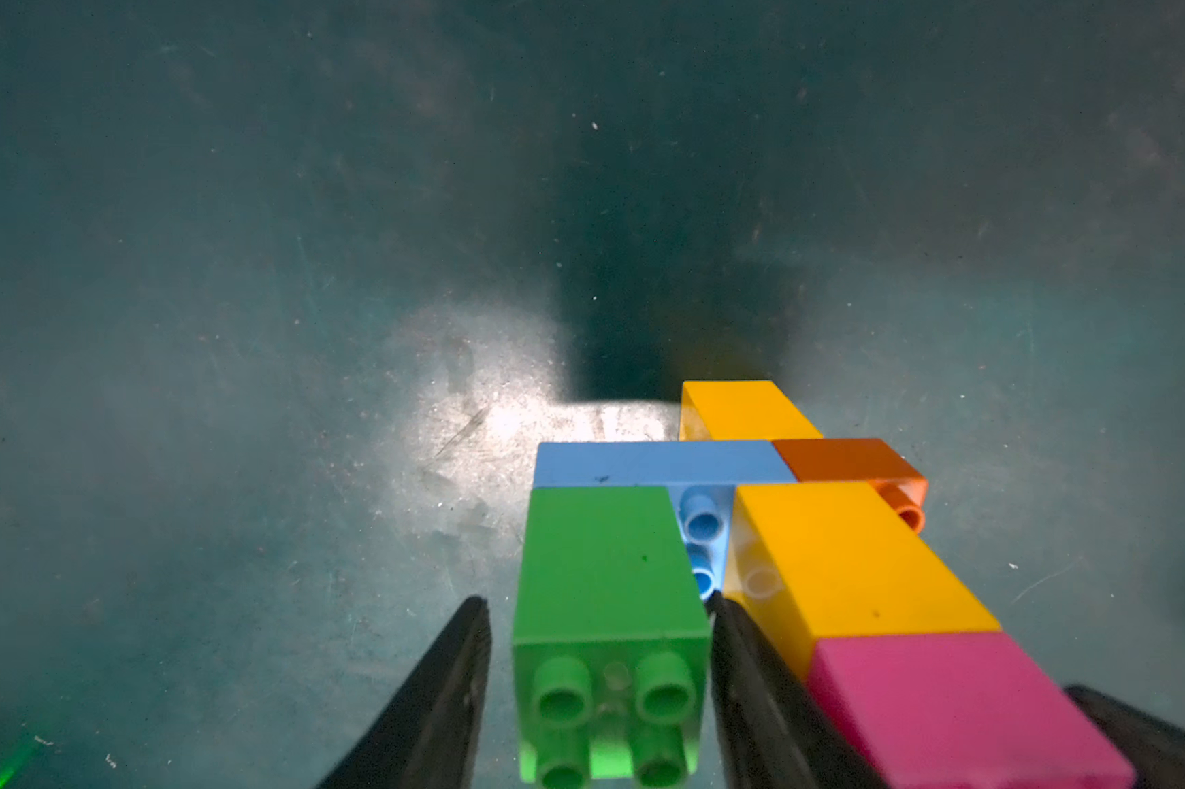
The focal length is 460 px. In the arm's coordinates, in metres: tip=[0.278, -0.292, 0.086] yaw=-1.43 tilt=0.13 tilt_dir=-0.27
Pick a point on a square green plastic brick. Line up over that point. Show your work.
Square green plastic brick: at (612, 626)
Going straight down, the gripper lands at: (600, 629)
Offset right in the picture ≈ 0.001 m
Offset up in the picture ≈ 0.019 m
Picture right, in the arm's axes = (cos(yaw), sin(yaw)) = (cos(-1.43), sin(-1.43)) = (0.140, -0.990)
Picture up, in the arm's axes = (-sin(yaw), cos(yaw)) = (0.990, 0.140)
Move = offset right * picture right + offset up * picture up = 0.001 * (0.140, -0.990) + 0.019 * (0.990, 0.140) = (0.019, 0.002) m
Target = tip + move = (0.278, -0.292) + (0.019, 0.002) = (0.297, -0.290) m
Distance to move = sqrt(0.019^2 + 0.002^2) = 0.019 m
Already lined up (within 0.02 m)? 0.019 < 0.02, so yes
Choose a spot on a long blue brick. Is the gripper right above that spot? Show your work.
Long blue brick: at (702, 470)
Going straight down, the gripper lands at: (600, 629)
Offset right in the picture ≈ 0.025 m
Offset up in the picture ≈ 0.022 m
Picture right, in the arm's axes = (cos(yaw), sin(yaw)) = (cos(-1.43), sin(-1.43)) = (0.140, -0.990)
Picture up, in the arm's axes = (-sin(yaw), cos(yaw)) = (0.990, 0.140)
Move = offset right * picture right + offset up * picture up = 0.025 * (0.140, -0.990) + 0.022 * (0.990, 0.140) = (0.025, -0.022) m
Target = tip + move = (0.278, -0.292) + (0.025, -0.022) = (0.303, -0.314) m
Distance to move = sqrt(0.025^2 + (-0.022)^2) = 0.033 m
Lined up (within 0.02 m)? 0.033 >= 0.02, so no
